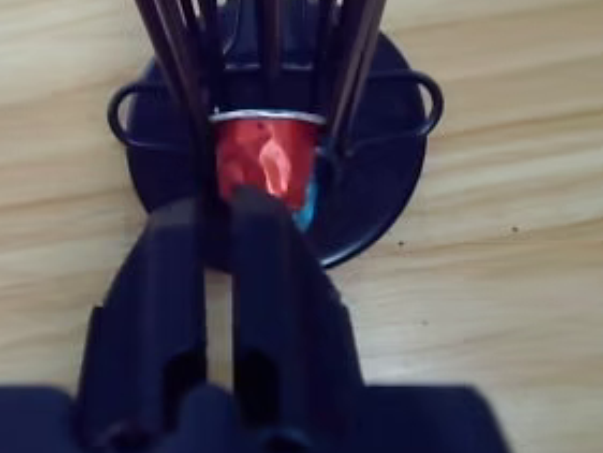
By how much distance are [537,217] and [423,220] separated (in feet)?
0.130

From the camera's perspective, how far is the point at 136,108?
23.9cm

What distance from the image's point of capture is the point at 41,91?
0.246m

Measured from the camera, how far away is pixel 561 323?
0.235 metres

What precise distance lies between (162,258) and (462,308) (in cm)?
16.6

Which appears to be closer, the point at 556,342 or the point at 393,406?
the point at 393,406

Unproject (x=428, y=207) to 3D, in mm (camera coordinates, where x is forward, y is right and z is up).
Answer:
(242, 45, 7)

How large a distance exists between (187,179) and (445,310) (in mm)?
103

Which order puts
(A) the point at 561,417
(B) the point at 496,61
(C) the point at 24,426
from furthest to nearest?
(B) the point at 496,61, (A) the point at 561,417, (C) the point at 24,426

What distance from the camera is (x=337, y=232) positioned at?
0.233 m

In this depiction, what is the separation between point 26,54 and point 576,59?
214 mm

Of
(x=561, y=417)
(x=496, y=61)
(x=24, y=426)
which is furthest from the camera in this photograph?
(x=496, y=61)

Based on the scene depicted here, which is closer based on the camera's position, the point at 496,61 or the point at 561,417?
the point at 561,417

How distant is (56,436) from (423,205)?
0.202m

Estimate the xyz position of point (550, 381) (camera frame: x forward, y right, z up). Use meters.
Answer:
(0.231, 0.084, -0.053)

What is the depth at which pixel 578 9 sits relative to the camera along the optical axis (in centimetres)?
26.1

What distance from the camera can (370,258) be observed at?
0.779ft

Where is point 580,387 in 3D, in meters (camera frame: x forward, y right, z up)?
(0.231, 0.093, -0.055)

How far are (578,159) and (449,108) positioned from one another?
0.049 meters

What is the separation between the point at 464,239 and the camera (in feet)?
0.788

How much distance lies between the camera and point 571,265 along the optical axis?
0.788ft

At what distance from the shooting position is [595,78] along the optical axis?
0.255 metres
